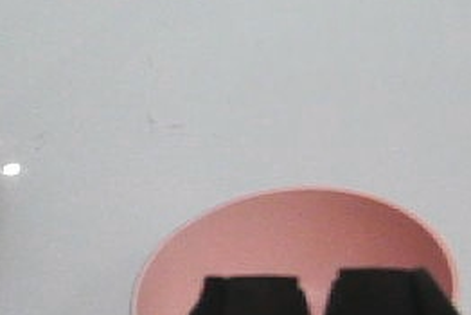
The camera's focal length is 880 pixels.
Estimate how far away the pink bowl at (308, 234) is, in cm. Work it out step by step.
True size ~ 13.6 cm
Edge pixels: (133, 299), (433, 233)
Size in the image = sqrt((433 - 133)**2 + (299 - 233)**2) = 307 px
Distance = focal length * true size / size in the image = 880 * 13.6 / 307 = 39.0 cm
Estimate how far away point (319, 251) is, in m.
0.43
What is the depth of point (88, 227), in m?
0.51
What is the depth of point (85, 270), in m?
0.48
